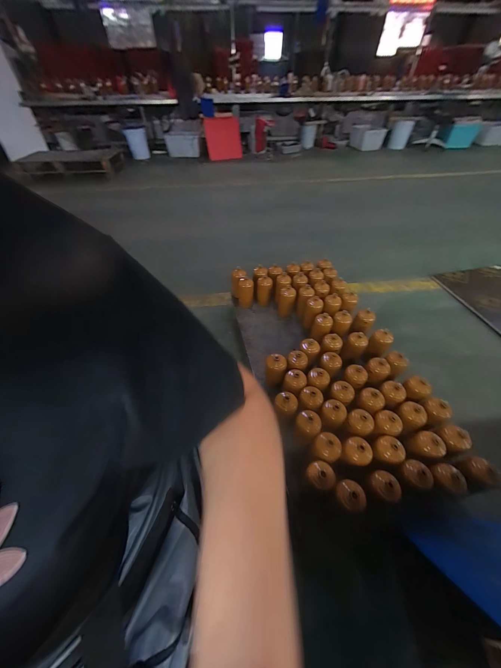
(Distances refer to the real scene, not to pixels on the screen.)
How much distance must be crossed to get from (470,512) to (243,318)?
3.889 feet

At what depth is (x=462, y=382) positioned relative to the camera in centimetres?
116.8

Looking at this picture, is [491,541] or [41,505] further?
[491,541]

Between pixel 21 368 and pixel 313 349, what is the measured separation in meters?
0.933

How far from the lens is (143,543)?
0.812 feet

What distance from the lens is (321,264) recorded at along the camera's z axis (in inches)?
53.65

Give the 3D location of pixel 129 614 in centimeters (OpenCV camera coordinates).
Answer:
(-12.0, 27.8, 23.1)

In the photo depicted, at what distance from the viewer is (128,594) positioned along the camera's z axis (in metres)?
0.232

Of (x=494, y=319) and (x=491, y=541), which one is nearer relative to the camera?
(x=491, y=541)

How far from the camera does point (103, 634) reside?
21.3cm

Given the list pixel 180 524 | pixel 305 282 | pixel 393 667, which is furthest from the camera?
pixel 305 282

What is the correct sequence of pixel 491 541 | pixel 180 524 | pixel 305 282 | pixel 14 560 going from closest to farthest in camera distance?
1. pixel 14 560
2. pixel 180 524
3. pixel 491 541
4. pixel 305 282

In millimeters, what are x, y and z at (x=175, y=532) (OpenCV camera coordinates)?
(-85, 225, 264)

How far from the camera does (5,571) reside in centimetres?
10.5

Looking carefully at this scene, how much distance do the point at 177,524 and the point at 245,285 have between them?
1.092 metres

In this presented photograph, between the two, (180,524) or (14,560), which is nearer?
(14,560)

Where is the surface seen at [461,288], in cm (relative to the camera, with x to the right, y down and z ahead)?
(153.1, -33.0, 168.5)

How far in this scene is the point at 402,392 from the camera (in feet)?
2.689

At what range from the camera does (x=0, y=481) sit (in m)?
0.115

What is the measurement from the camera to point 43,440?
12.6 centimetres

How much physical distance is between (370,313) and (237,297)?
0.700m

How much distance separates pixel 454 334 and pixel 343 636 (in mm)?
1454

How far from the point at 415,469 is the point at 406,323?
1.030m
